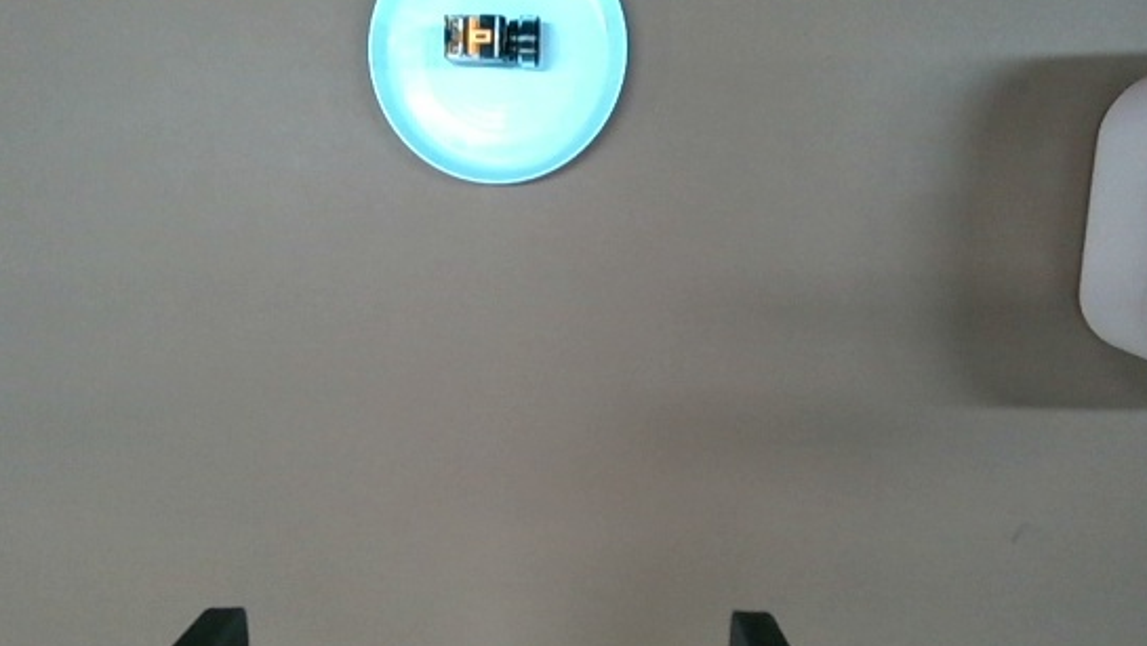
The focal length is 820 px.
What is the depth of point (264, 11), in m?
0.602
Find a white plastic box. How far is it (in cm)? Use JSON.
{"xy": [1145, 259], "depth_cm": 50.4}
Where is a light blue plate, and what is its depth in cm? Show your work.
Pixel: (489, 127)
Edge pixels: (369, 47), (626, 47)
Span in the image = 626 - 369 = 257 px
True span ≈ 18.5 cm
Distance = focal length * true span / span in the image = 820 * 18.5 / 257 = 59.0 cm
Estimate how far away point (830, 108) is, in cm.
59.1
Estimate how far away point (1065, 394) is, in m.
0.620
